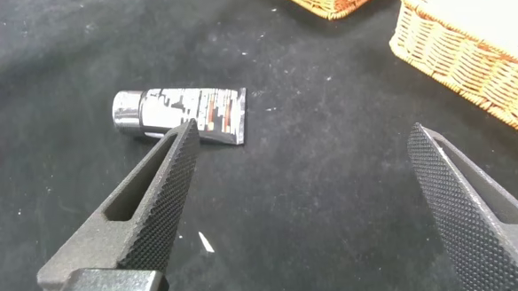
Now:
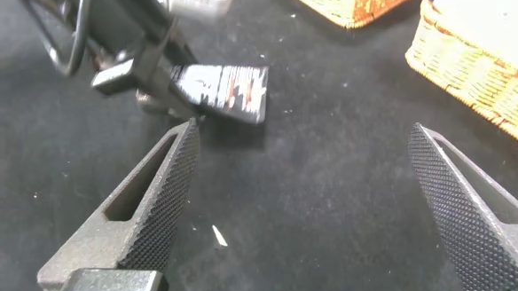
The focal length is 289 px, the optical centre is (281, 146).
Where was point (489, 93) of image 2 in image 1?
[475, 78]
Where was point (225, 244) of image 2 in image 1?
[212, 250]
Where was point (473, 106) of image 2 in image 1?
[460, 91]
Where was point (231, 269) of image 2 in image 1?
[219, 275]
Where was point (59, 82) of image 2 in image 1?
[39, 93]
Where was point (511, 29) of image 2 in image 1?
[493, 10]
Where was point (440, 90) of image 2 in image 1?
[426, 76]
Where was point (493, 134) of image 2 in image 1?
[482, 119]
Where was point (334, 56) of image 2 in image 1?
[317, 49]
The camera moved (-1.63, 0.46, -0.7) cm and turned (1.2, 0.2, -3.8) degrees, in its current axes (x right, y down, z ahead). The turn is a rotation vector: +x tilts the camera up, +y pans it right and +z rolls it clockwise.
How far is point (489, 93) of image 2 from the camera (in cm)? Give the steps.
In image 1: (475, 78)
Lens distortion: small
With the camera's turn undone = (475, 78) rotated by (-1.2, -0.2, 3.8) degrees = (477, 97)
Shift in x = 477 - 489 = -12 px
Pixels from centre = 477 - 281 = 196 px
Depth = (focal length × move right - pixels from centre × move ahead) / shift = (289 × (-1.63) - 196 × (-0.7)) / (-12) = (-471.07 - (-137.2)) / (-12) = -333.87 / (-12) = 27.8 cm
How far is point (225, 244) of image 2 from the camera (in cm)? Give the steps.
In image 1: (212, 250)
Lens distortion: small
With the camera's turn undone = (212, 250) rotated by (-1.2, -0.2, 3.8) degrees = (203, 252)
Shift in x = 203 - 225 = -22 px
Pixels from centre = 203 - 281 = -78 px
Depth = (focal length × move right - pixels from centre × move ahead) / shift = (289 × (-1.63) - (-78) × (-0.7)) / (-22) = (-471.07 - 54.6) / (-22) = -525.67 / (-22) = 23.9 cm
